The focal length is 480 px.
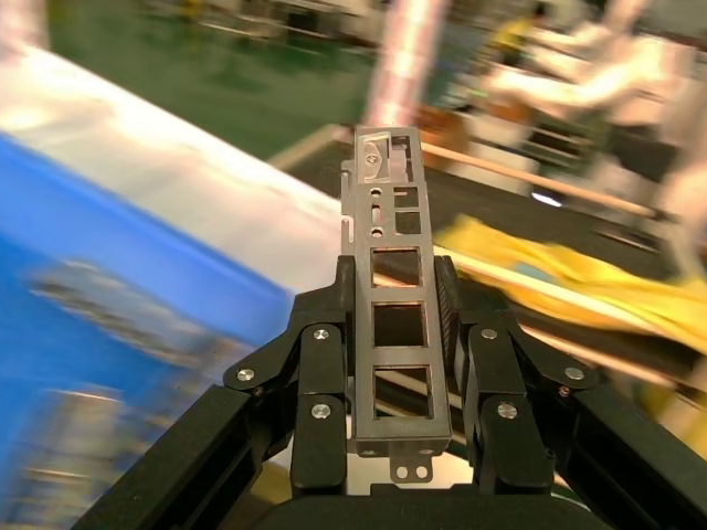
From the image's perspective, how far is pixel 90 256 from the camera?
0.353m

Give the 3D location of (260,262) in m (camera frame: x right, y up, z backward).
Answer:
(-0.088, 0.002, -0.460)

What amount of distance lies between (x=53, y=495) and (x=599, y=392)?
26.3 cm

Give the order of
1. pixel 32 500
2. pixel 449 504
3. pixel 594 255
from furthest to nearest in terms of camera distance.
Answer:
pixel 594 255 > pixel 32 500 > pixel 449 504

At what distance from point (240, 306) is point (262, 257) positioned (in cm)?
14.6

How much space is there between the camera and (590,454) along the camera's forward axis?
95 millimetres

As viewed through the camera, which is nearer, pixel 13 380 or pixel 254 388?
pixel 254 388

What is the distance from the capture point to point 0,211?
14.46 inches

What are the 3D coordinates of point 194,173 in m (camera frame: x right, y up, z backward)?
(-0.176, 0.102, -0.542)

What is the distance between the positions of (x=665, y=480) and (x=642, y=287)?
1063 millimetres

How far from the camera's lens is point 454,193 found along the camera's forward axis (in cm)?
135.4

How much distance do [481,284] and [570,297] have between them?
0.567 ft

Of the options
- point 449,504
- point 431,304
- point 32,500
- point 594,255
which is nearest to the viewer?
point 449,504

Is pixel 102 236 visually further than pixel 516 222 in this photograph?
No

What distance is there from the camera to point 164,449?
0.086 metres

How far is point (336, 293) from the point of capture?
143 millimetres

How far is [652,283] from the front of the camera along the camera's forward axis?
3.304ft

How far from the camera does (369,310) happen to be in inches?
5.97

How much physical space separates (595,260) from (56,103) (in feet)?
3.490

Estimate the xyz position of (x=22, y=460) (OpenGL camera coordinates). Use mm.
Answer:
(-172, -102, -252)

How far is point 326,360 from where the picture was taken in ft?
0.364

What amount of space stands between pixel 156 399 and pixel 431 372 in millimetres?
223

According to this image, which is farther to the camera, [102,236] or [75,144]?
[75,144]
